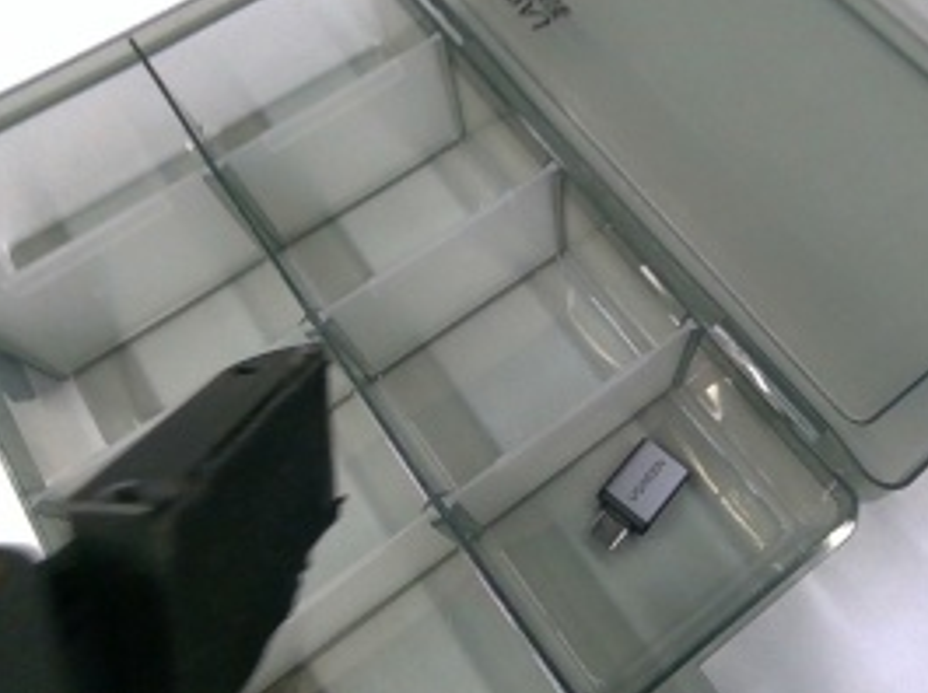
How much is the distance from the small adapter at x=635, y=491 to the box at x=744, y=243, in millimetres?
76 mm
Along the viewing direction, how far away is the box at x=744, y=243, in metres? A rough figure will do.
0.21 m
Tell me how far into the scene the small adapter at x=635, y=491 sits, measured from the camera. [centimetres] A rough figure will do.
18 cm
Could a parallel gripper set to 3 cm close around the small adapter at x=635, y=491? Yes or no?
yes
